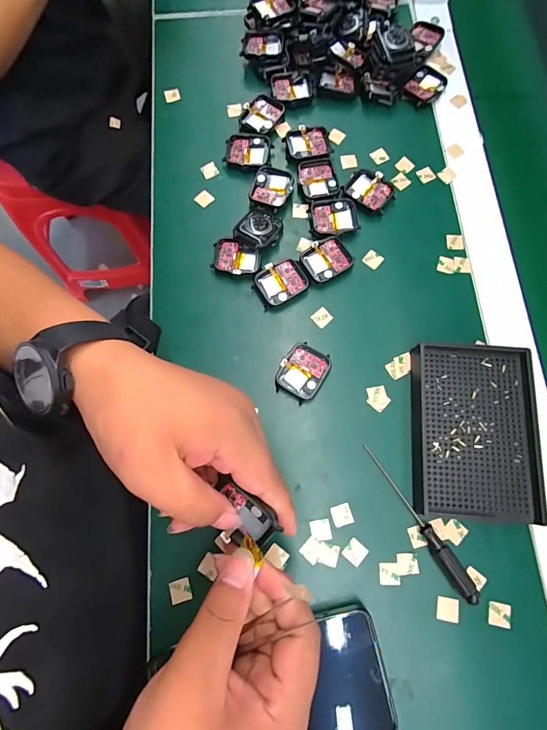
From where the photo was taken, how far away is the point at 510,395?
311 mm

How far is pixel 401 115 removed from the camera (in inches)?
16.08

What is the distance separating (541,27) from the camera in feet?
3.892

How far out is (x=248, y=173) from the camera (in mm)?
381

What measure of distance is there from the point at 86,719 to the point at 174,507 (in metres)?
0.151

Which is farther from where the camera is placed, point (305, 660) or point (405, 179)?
point (405, 179)

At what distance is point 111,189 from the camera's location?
66.3 cm

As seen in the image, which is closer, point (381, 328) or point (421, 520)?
point (421, 520)

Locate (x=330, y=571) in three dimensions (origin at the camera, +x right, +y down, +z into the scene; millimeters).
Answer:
(44, 159, 293)

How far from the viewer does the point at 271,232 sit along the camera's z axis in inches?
13.86

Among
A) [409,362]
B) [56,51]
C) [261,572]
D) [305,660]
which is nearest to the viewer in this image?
[305,660]

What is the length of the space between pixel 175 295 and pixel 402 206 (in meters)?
0.238

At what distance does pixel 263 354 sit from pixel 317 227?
134mm

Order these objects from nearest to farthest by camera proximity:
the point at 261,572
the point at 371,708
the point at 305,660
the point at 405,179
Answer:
the point at 305,660 → the point at 261,572 → the point at 371,708 → the point at 405,179

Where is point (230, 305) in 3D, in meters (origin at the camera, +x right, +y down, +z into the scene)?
(-0.040, -0.055, 0.353)

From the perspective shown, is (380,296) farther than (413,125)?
No

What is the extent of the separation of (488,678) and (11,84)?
0.840 meters

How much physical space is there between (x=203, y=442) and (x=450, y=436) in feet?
0.677

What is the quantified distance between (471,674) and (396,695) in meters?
0.058

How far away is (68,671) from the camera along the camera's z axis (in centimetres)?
22.0

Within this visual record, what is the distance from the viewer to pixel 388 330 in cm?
34.4

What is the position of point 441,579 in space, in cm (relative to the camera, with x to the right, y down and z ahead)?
(12.7, 16.3, 28.9)

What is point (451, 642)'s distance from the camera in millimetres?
281
